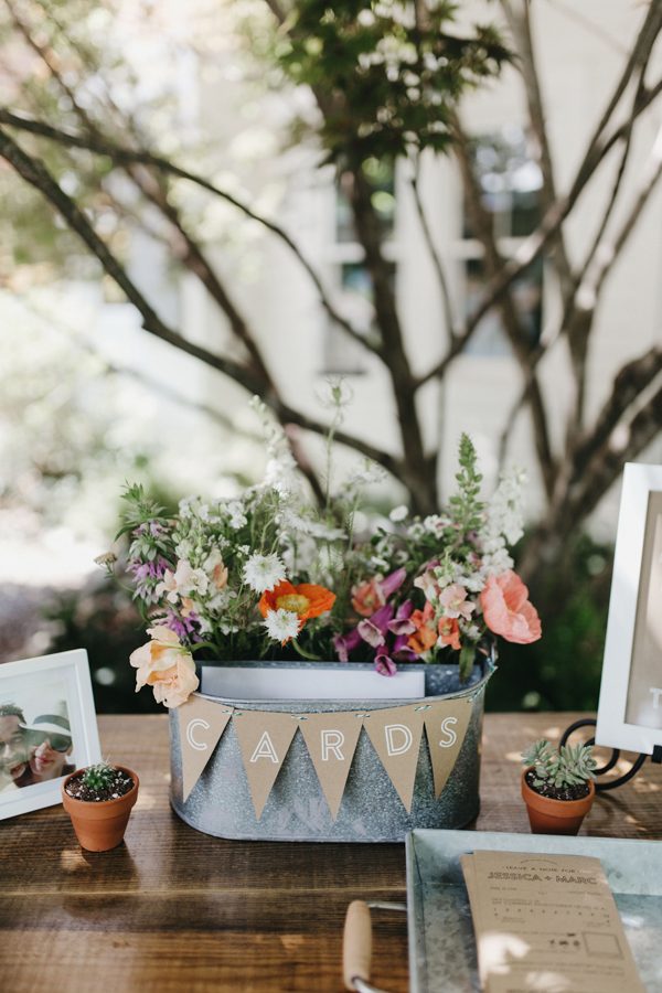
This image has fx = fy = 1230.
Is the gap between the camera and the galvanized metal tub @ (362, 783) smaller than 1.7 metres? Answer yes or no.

yes

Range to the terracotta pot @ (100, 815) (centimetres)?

116.2

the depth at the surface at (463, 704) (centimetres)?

117.8

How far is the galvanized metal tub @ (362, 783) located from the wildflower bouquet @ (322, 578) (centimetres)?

22.8

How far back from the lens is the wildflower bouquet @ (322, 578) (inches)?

51.3

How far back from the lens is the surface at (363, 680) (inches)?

47.6

